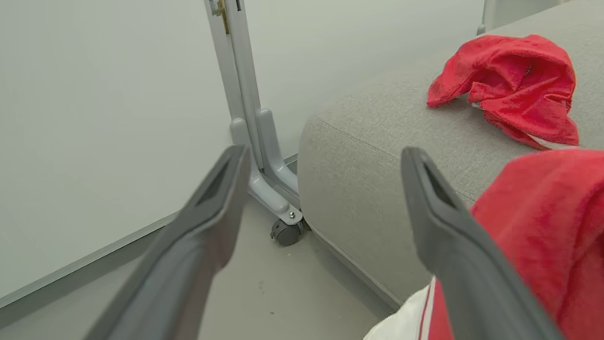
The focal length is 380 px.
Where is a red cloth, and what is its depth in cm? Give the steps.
Position in the image: (515, 73)
Endpoints: (451, 58), (570, 105)
Size in pixels = √((570 - 451)² + (105 - 58)²) = 128 px
Actual size ≈ 16.2 cm
Distance from the camera = focal length × actual size / size in pixels = 380 × 16.2 / 128 = 48.1 cm
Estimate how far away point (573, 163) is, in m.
0.116
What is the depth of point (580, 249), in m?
0.108
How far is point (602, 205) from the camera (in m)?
0.103
